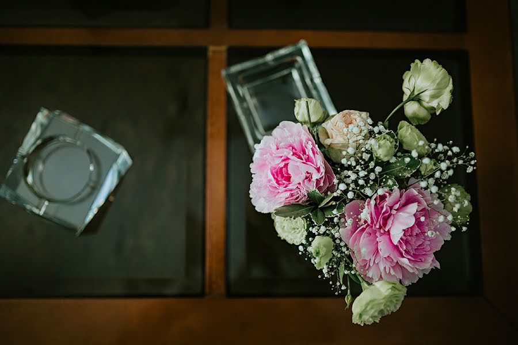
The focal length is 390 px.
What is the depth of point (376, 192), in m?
0.399
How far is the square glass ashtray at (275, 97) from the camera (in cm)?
68.0
